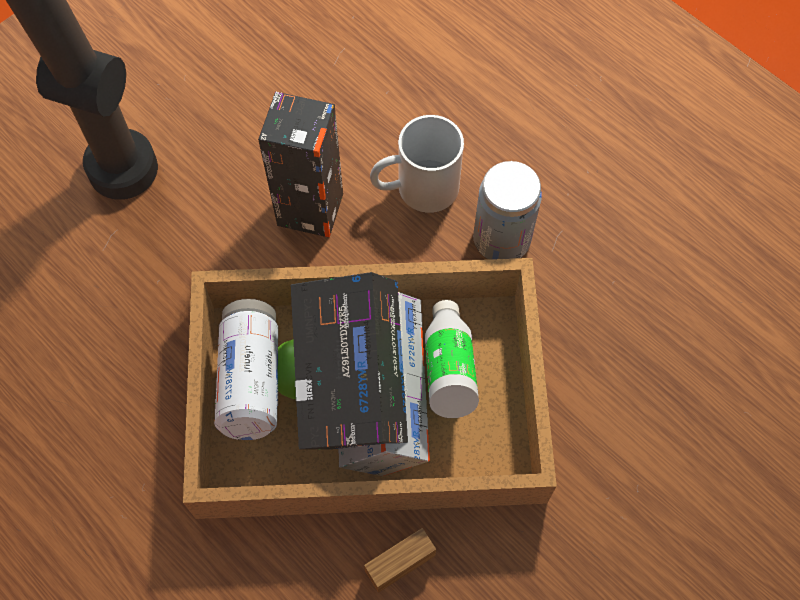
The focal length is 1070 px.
Query: I'd like the distance from the camera to the jar @ (507, 210).
Result: 1167 millimeters
Query: Between the jar @ (507, 210) and the box @ (348, 362), what's the distance?
Result: 248 millimeters
Query: please estimate depth for the block @ (400, 560)
Result: 1103 millimeters
Query: I want to know how far the spot at (427, 135) is from the block @ (400, 560).
Result: 499 millimeters
Query: Report the depth value at the box @ (348, 362).
Result: 1082 millimeters
